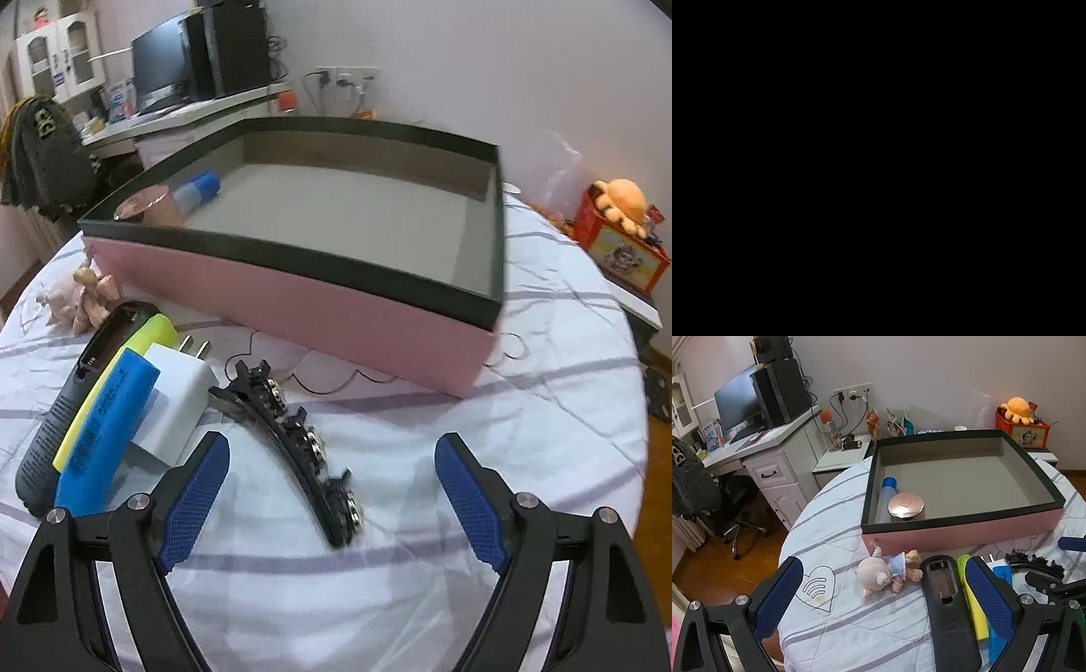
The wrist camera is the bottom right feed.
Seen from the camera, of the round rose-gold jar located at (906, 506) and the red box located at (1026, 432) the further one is the red box.
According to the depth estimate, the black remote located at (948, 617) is 6.6 in from the camera.
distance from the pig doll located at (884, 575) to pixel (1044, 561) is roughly 8.0 in
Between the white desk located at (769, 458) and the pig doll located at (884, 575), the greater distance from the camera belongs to the white desk.
